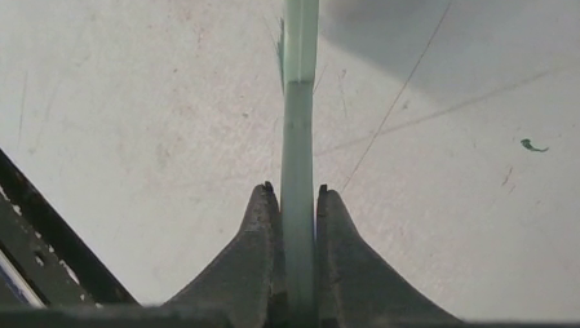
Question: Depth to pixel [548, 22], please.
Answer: Seen from the camera, pixel [548, 22] lies at a depth of 24.6 cm.

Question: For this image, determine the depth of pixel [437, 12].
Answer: Looking through the camera, pixel [437, 12] is about 27.0 cm away.

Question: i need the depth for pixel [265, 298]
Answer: Along the camera's viewing axis, pixel [265, 298] is 8.0 cm out.

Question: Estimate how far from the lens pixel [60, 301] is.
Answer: Measured from the camera, pixel [60, 301] is 44.7 cm away.

